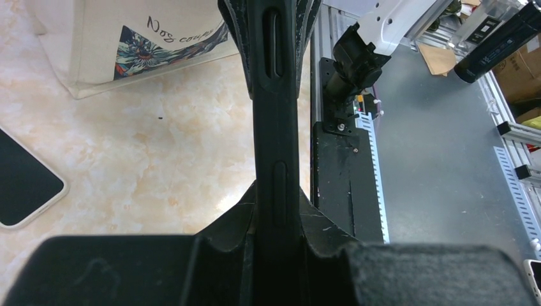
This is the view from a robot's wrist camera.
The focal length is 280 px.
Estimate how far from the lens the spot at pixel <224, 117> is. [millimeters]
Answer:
477 millimeters.
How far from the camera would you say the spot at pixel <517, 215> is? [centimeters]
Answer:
It's about 57.7 centimeters away.
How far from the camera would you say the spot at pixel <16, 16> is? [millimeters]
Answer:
It's roughly 445 millimeters from the lens.
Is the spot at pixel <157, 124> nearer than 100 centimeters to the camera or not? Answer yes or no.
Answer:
Yes.
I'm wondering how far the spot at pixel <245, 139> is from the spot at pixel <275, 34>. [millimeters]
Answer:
Around 399 millimeters.
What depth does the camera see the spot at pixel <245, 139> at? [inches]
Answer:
18.5 inches from the camera.
